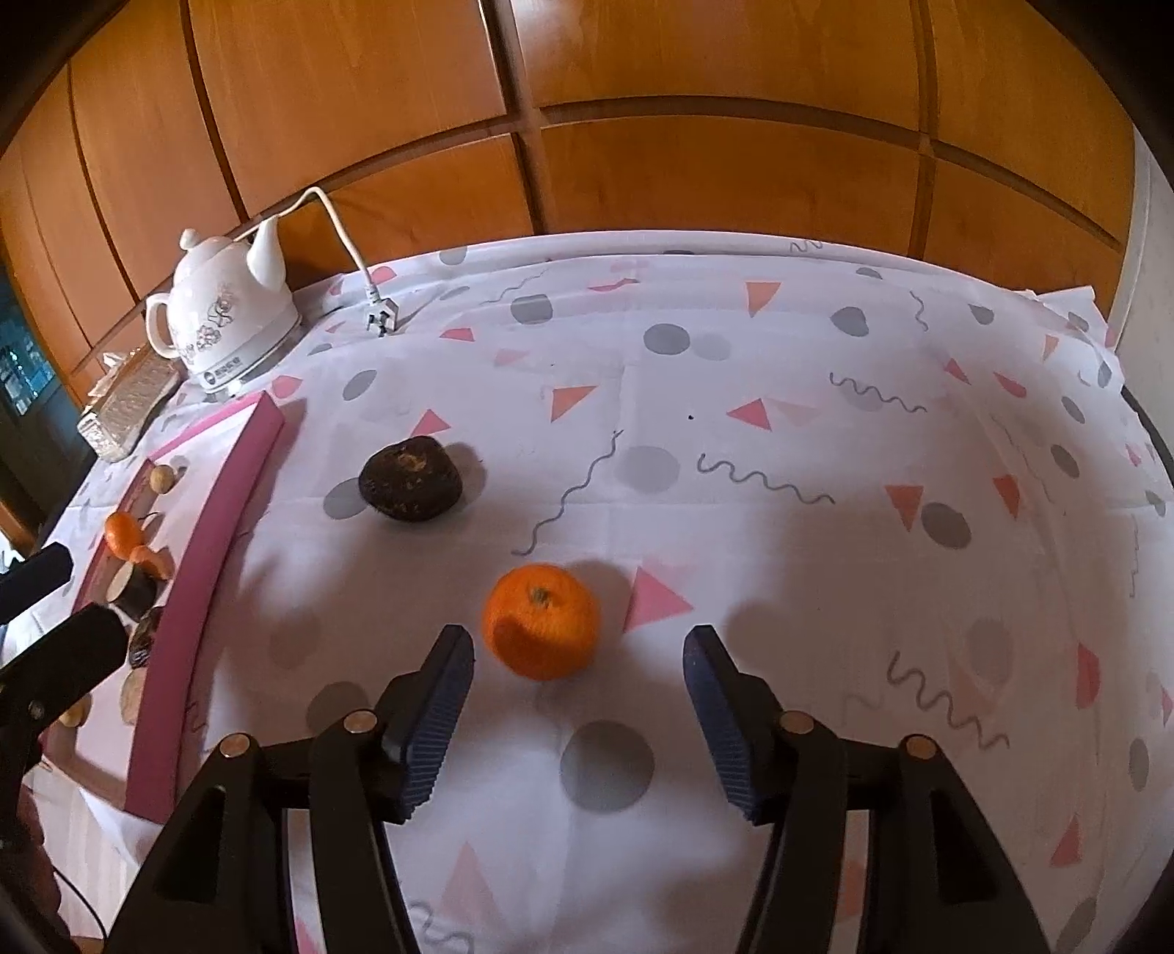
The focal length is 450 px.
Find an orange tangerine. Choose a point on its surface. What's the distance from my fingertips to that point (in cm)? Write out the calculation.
Where the fingertips would meet: pixel (581, 636), depth ≈ 12.9 cm
Orange tangerine: pixel (541, 630), depth ≈ 13.3 cm
Ahead = object depth - fingertip depth = 13.3 - 12.9 = 0.4 cm
Right of the fingertips ≈ -1.2 cm
Down from the fingertips ≈ -0.1 cm
Distance = √(ahead² + right² + down²) = √(0.4² + (-1.2)² + (-0.1)²) = 1.3 cm
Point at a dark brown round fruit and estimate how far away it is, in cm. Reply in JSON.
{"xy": [412, 479], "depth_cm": 19.2}
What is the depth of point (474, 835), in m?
0.116
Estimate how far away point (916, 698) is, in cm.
12.1
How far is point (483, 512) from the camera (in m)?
0.206
